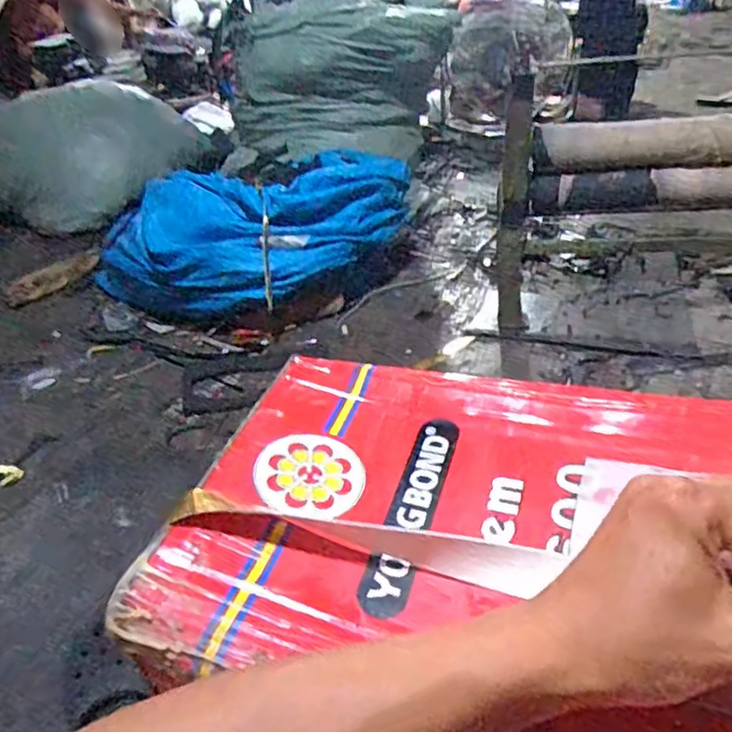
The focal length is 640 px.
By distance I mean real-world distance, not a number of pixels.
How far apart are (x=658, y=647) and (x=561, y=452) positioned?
156 millimetres

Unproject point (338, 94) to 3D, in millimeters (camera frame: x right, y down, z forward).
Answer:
(-68, -671, 1581)

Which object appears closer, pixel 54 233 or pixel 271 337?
pixel 271 337

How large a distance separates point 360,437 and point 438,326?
0.914 m

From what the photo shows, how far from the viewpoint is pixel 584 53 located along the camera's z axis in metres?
2.213

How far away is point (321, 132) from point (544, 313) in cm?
76.8

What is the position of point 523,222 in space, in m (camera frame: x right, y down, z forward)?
(0.383, -0.347, 1.550)

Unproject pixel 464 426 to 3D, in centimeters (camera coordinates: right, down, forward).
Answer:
(6.4, 3.9, 41.3)

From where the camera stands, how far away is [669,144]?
1.106 metres

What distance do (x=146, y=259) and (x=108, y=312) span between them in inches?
7.54

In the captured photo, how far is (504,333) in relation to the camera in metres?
1.270

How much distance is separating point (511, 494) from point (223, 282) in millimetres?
1024

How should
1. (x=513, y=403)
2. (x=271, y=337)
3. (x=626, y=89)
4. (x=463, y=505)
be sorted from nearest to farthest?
(x=463, y=505)
(x=513, y=403)
(x=271, y=337)
(x=626, y=89)

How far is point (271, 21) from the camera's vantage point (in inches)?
59.41

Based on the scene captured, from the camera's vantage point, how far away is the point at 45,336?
1.467m

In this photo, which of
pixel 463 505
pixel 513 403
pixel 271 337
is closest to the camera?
pixel 463 505

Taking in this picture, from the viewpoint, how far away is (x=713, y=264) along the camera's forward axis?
1.351 meters

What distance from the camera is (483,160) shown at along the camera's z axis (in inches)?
83.99

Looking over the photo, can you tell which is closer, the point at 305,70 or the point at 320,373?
the point at 320,373

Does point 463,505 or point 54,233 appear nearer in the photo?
point 463,505

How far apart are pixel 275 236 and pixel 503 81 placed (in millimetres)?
1429

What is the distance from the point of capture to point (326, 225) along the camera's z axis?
1244mm

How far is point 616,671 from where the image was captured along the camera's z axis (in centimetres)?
24.1
